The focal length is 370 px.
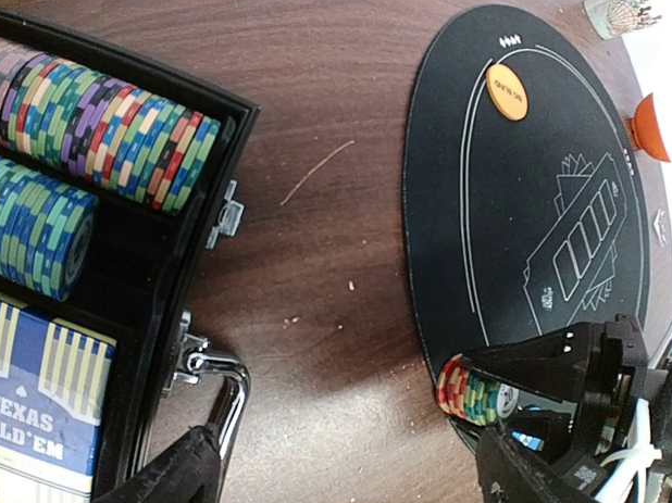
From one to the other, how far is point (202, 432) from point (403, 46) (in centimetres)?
23.8

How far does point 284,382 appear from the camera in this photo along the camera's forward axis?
0.546 feet

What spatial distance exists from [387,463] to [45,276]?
0.196 meters

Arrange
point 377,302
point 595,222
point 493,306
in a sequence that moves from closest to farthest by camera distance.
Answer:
point 377,302 < point 493,306 < point 595,222

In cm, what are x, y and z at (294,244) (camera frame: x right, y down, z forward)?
(-2.0, -0.3, 17.3)

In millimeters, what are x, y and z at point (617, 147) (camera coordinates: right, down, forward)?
(369, -141, 371)

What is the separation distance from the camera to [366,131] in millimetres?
196

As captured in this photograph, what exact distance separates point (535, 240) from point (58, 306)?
0.300 meters

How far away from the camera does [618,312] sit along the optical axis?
33.8 centimetres

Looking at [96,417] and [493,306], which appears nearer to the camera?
[96,417]

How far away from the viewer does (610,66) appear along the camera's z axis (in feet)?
1.358

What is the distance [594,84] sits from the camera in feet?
1.169

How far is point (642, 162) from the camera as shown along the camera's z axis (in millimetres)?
432

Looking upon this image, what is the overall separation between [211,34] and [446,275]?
0.189 m

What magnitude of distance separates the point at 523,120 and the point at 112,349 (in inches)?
12.37

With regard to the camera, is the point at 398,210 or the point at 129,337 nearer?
the point at 129,337

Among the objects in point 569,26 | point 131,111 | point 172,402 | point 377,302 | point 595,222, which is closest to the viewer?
point 131,111

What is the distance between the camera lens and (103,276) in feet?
0.419

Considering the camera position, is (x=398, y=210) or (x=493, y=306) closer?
(x=398, y=210)

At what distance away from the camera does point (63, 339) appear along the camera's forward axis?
0.101 m

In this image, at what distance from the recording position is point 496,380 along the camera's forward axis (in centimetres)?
17.8

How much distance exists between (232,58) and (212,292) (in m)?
0.116

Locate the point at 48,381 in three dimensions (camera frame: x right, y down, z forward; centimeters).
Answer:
(-10.3, 4.5, 9.7)
